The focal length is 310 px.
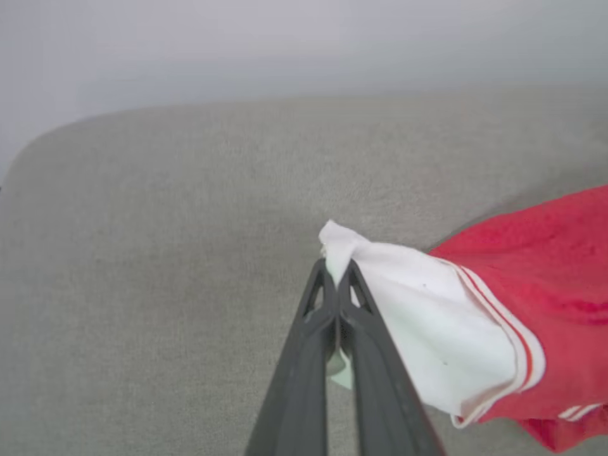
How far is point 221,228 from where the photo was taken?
0.990ft

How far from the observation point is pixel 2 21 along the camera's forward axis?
36.3 centimetres

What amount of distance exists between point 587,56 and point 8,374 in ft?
2.854

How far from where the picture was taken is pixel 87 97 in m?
0.497

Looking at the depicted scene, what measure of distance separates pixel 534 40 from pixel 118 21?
58.6 centimetres

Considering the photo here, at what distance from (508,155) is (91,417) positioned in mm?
465

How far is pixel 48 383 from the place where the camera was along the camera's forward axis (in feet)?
0.884

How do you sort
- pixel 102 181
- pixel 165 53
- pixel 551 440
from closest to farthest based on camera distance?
pixel 551 440
pixel 102 181
pixel 165 53

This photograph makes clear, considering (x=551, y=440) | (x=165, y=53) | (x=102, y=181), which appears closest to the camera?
(x=551, y=440)

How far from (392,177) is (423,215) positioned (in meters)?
0.051

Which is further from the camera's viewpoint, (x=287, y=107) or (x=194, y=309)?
(x=287, y=107)

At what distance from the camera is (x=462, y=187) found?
1.010ft

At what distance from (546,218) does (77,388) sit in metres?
0.427

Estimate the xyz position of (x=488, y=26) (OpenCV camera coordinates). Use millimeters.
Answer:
(264, -292, 405)

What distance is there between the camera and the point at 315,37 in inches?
16.26

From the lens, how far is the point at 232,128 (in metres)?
0.342

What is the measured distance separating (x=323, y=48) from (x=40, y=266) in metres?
0.416

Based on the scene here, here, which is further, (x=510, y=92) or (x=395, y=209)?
(x=510, y=92)

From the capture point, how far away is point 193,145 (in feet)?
1.101

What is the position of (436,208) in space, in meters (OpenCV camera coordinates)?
(0.133, -0.019, 0.300)

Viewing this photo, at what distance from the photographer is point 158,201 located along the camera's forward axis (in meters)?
0.315

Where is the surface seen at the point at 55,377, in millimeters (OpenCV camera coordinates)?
(-205, 123, 270)

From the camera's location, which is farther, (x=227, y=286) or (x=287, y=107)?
(x=287, y=107)
